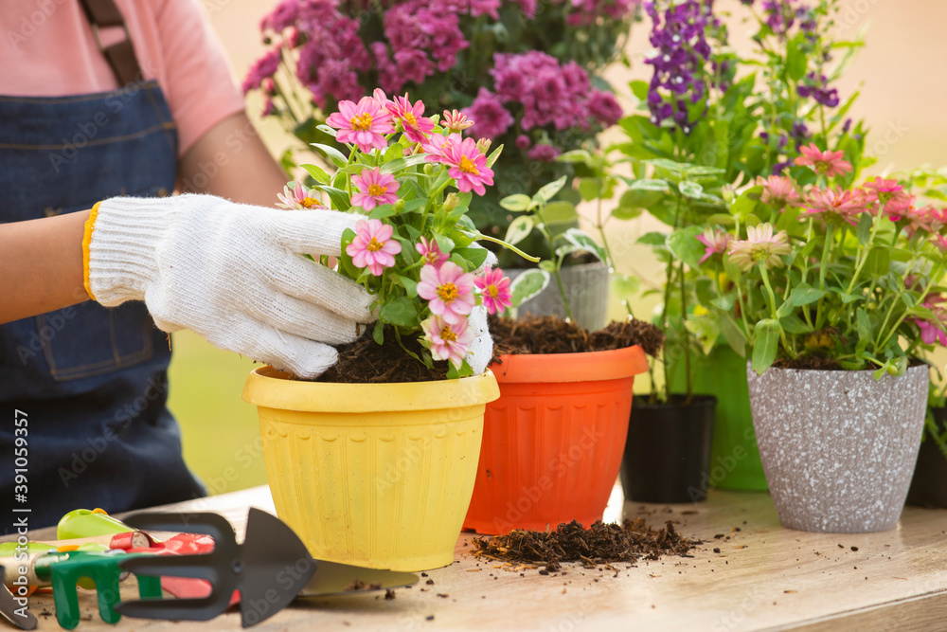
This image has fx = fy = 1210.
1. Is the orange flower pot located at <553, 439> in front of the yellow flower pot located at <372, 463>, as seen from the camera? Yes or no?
No
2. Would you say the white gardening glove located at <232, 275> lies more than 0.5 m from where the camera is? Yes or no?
Yes
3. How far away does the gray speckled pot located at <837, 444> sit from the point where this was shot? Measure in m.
0.841 m
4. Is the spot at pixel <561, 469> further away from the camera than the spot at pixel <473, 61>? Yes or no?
No
